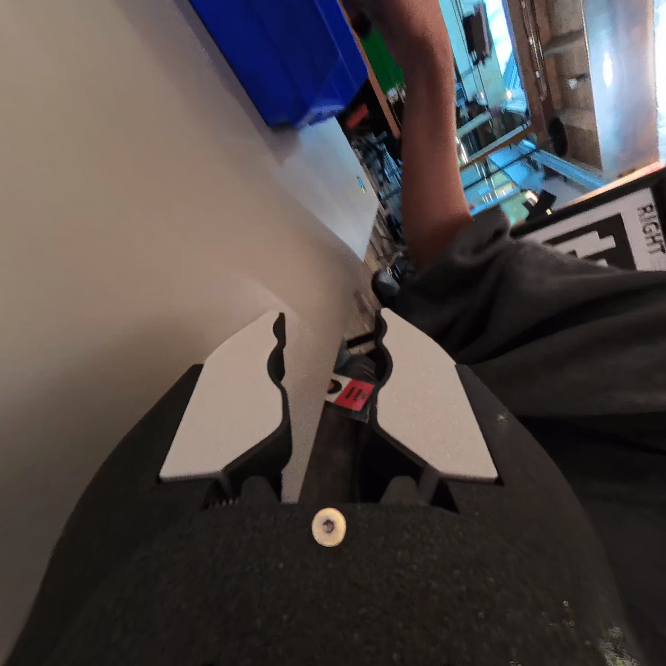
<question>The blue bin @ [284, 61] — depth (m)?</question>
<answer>That's 0.27 metres.</answer>
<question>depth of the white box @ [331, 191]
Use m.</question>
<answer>Depth: 0.43 metres.</answer>
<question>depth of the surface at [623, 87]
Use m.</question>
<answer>About 2.89 metres from the camera.</answer>
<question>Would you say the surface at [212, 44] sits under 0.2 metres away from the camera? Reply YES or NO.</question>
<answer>NO.</answer>
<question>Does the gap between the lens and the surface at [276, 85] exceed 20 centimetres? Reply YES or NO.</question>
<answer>YES.</answer>
